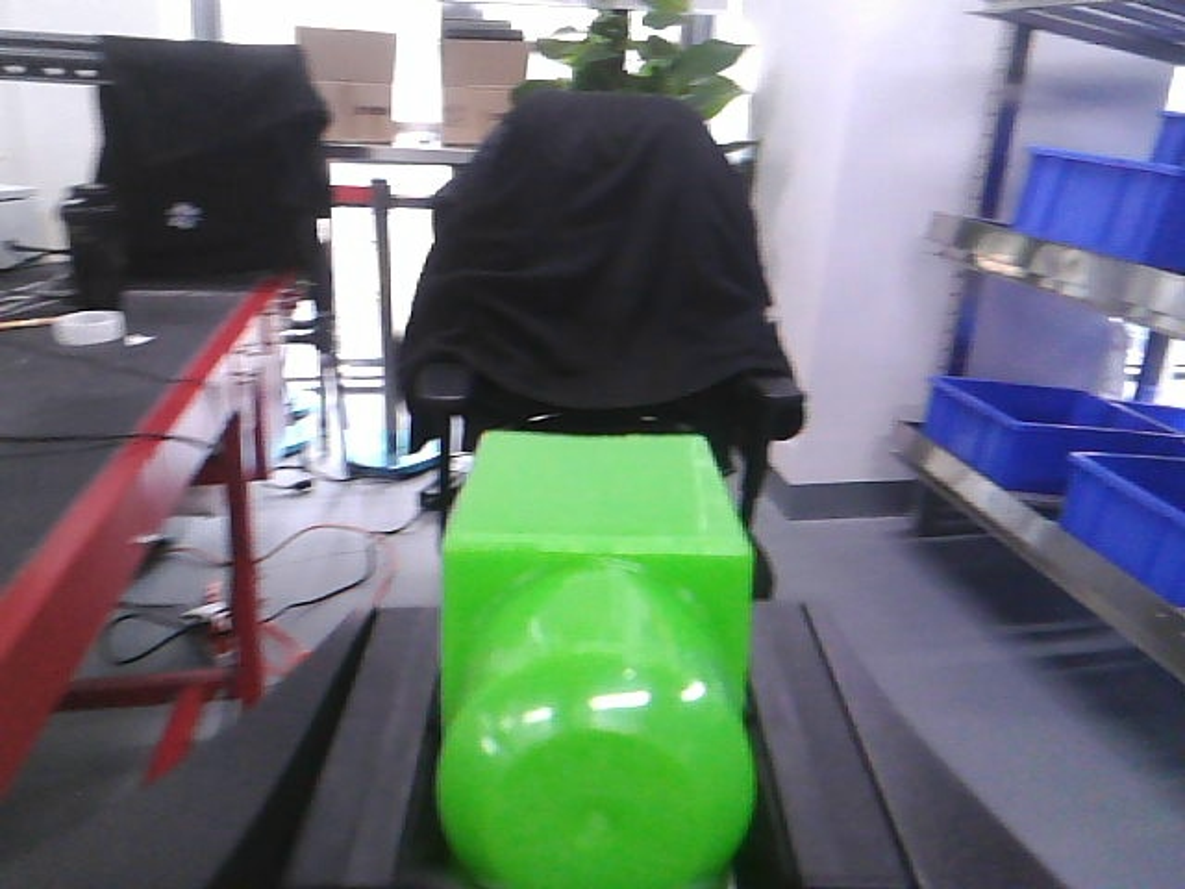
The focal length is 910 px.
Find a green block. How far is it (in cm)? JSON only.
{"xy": [597, 538], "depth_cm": 9.3}
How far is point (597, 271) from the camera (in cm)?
163.0
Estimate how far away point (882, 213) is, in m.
2.247
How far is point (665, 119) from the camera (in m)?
1.636
